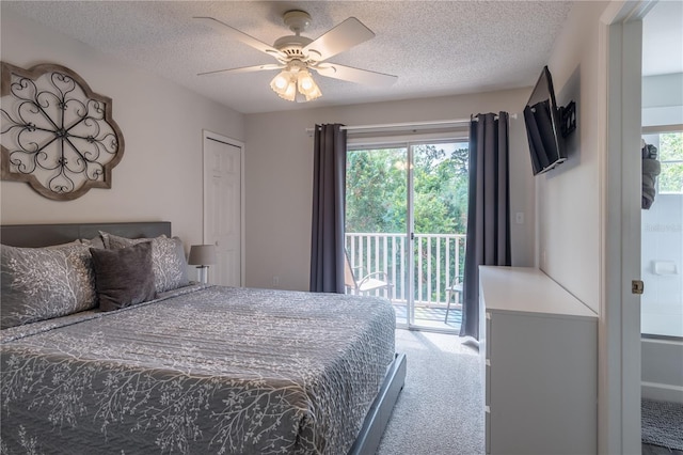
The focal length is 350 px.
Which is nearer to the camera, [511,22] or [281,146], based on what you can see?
[511,22]

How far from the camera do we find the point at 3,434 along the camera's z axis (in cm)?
140

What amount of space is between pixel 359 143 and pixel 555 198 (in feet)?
6.87

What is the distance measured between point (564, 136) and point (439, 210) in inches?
67.1

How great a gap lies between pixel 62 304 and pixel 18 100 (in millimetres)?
1319

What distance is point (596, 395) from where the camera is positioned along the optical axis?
1593mm

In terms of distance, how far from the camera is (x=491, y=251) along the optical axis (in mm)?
3424

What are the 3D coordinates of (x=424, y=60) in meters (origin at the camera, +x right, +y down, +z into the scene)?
(0.68, -1.37, 2.84)

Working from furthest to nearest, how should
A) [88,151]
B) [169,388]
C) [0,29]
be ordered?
[88,151] > [0,29] > [169,388]

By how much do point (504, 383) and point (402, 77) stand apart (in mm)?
2625

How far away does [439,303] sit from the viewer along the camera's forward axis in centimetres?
417

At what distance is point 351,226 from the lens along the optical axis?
13.7ft

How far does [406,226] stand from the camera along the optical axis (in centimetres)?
393

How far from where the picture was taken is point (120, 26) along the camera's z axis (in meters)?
2.35

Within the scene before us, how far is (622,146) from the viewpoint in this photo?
58.6 inches

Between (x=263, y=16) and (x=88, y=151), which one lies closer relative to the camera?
(x=263, y=16)

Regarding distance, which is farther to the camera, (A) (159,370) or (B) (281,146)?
(B) (281,146)

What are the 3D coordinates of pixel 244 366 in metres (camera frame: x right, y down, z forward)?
(-0.37, 0.54, 1.34)

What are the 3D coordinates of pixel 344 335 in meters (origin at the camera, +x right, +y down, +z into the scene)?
(0.01, 0.54, 1.73)

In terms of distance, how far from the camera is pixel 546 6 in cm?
213

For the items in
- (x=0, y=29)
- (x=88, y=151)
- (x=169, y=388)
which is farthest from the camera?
(x=88, y=151)

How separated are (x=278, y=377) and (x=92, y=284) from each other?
1.57 metres

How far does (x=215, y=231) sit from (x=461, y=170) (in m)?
2.80
